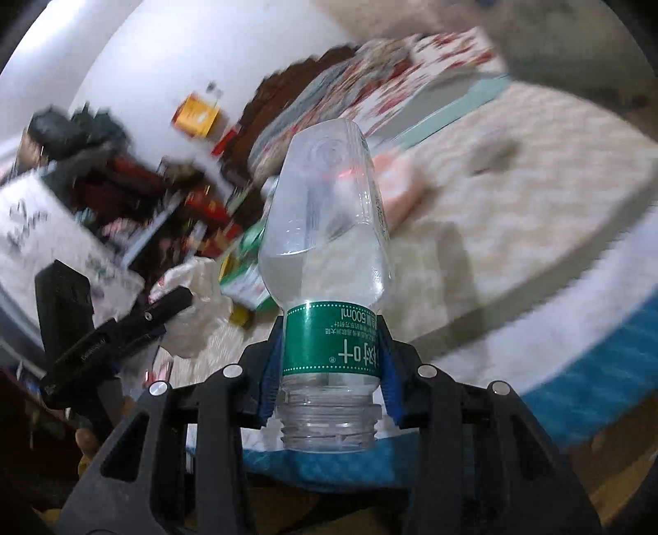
what is distance of the green label near x=330, y=339 to the camera
[feet] Digits only.
0.3

How far is the yellow box near x=197, y=115 from me, looking through this camera? [feet] Digits only.
6.1

I'm wondering how far the green label near x=330, y=339 is from the yellow box near x=197, y=115. [feet] Digits only.
8.5

Distance between the point at x=141, y=230 and the point at x=316, y=54 please
[feet] Digits only.
7.1

